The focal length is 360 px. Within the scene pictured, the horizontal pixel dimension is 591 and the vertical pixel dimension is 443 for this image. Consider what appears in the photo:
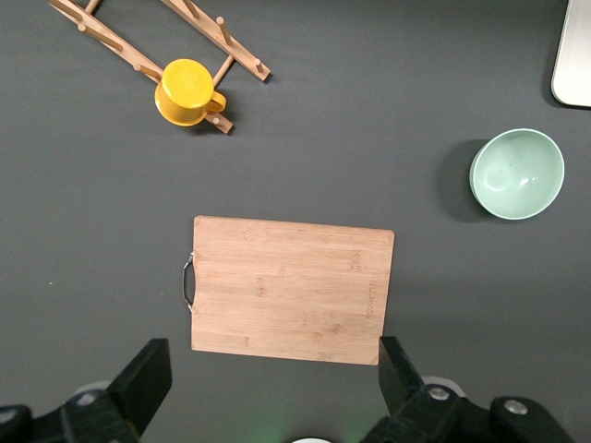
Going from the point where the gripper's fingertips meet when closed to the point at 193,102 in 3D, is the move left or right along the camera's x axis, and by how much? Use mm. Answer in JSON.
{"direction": "left", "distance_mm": 129}

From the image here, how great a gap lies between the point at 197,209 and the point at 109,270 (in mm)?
193

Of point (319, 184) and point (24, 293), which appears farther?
point (24, 293)

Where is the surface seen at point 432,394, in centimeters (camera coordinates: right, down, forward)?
(4.0, 5.0, 10.6)

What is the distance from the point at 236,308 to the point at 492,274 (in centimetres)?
44.1

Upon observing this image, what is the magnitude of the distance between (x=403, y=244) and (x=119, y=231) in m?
0.48

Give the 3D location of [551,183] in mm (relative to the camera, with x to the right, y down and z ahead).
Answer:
(383, -64, 535)

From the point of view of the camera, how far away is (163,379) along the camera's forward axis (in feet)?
0.47

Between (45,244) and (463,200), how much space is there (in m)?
0.71

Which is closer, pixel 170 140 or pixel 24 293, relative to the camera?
pixel 170 140

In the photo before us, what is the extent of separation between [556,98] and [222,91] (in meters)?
0.53

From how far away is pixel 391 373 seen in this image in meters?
0.13

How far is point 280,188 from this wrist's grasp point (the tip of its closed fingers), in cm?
44.6

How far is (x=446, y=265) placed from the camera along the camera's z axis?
606mm

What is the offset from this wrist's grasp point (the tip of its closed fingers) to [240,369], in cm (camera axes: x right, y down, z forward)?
(-9.4, 19.8, 47.9)

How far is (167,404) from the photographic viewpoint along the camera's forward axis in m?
0.66

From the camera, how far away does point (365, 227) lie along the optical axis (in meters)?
0.60

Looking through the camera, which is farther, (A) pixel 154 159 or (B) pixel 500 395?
(B) pixel 500 395

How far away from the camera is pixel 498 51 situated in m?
0.55

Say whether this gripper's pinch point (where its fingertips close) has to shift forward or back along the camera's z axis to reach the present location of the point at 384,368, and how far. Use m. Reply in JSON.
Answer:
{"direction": "back", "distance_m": 0.023}

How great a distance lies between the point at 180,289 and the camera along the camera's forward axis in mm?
623

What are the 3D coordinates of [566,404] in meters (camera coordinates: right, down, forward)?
(0.483, 0.323, 0.640)

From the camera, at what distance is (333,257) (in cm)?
59.5

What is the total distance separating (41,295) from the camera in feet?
2.07

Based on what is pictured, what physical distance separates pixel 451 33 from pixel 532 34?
0.12m
